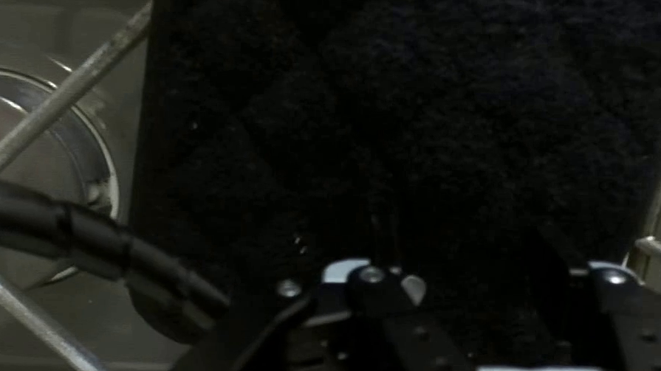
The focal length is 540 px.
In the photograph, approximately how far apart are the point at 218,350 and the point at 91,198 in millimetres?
162

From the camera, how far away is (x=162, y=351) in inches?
10.82

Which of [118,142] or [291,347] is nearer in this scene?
[291,347]

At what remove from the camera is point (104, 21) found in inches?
8.82

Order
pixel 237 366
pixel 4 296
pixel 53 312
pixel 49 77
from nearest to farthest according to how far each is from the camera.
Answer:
pixel 237 366 < pixel 4 296 < pixel 49 77 < pixel 53 312

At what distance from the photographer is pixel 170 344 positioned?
0.27 m

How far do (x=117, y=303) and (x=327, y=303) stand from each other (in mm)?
182

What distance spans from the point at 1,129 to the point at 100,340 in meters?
0.12

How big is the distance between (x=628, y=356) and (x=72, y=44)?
22.5cm

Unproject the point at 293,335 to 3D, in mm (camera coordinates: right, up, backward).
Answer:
(-7, -31, -110)

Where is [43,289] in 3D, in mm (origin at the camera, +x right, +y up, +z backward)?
(-136, -50, -265)

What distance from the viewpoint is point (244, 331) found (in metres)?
0.11

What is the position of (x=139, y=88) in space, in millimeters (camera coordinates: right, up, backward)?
(-80, 41, -236)

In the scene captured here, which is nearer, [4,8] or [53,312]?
[4,8]

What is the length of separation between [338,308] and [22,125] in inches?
5.25

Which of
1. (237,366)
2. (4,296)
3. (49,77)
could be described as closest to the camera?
(237,366)

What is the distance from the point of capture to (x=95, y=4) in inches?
8.73

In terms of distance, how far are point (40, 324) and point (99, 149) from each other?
0.07m

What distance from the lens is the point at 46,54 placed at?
228 mm

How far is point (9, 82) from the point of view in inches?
8.90

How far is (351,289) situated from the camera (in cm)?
12.1

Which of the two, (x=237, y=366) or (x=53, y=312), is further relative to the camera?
(x=53, y=312)

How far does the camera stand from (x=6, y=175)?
0.728 feet
